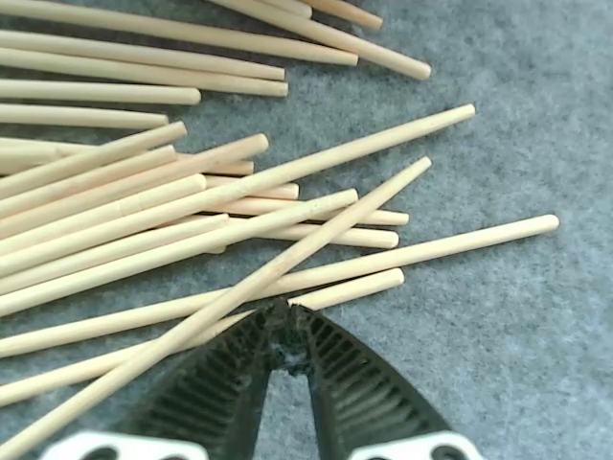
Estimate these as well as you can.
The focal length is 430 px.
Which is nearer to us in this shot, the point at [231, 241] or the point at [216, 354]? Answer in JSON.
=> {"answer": "point at [216, 354]"}
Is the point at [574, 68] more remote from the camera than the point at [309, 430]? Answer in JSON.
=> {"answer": true}
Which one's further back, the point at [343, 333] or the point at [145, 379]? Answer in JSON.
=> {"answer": "point at [145, 379]"}
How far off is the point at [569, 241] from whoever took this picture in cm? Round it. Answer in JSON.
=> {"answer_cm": 15}
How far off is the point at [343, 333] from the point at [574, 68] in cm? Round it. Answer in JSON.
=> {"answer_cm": 14}
